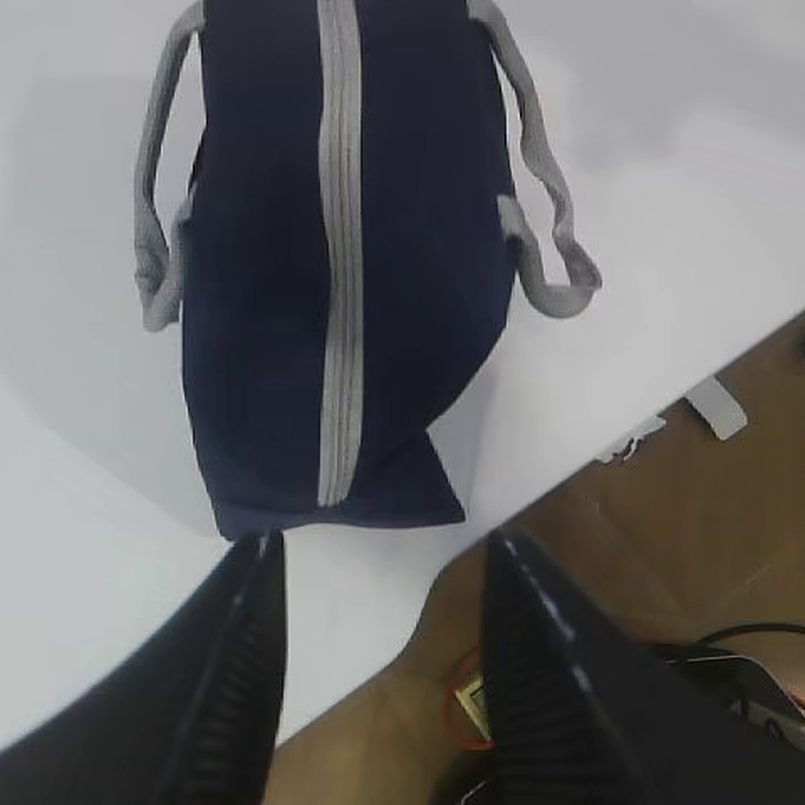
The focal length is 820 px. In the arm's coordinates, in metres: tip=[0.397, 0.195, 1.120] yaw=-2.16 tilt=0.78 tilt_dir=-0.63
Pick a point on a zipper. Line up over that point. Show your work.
Zipper: pixel (339, 108)
Going straight down, the gripper lands at: (352, 701)
Offset right in the image ≈ -0.011 m
Offset up in the image ≈ 0.184 m
Image right, in the arm's axes = (cos(yaw), sin(yaw)) = (cos(-2.16), sin(-2.16)) = (-0.556, -0.831)
Image up, in the arm's axes = (-sin(yaw), cos(yaw)) = (0.831, -0.556)
Move = offset right * image right + offset up * image up = -0.011 * (-0.556, -0.831) + 0.184 * (0.831, -0.556) = (0.159, -0.093) m
New position = tip + move = (0.397, 0.195) + (0.159, -0.093) = (0.556, 0.102) m
Distance to move = sqrt(0.159^2 + (-0.093)^2) = 0.184 m
Lined up before the move (within 0.02 m)? 0.184 >= 0.02, so no
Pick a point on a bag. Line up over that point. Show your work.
Bag: pixel (354, 238)
Going straight down, the gripper lands at: (352, 701)
Offset right in the image ≈ -0.005 m
Offset up in the image ≈ 0.142 m
Image right, in the arm's axes = (cos(yaw), sin(yaw)) = (cos(-2.16), sin(-2.16)) = (-0.556, -0.831)
Image up, in the arm's axes = (-sin(yaw), cos(yaw)) = (0.831, -0.556)
Move = offset right * image right + offset up * image up = -0.005 * (-0.556, -0.831) + 0.142 * (0.831, -0.556) = (0.121, -0.075) m
New position = tip + move = (0.397, 0.195) + (0.121, -0.075) = (0.518, 0.120) m
Distance to move = sqrt(0.121^2 + (-0.075)^2) = 0.142 m
Lined up before the move (within 0.02 m)? 0.142 >= 0.02, so no
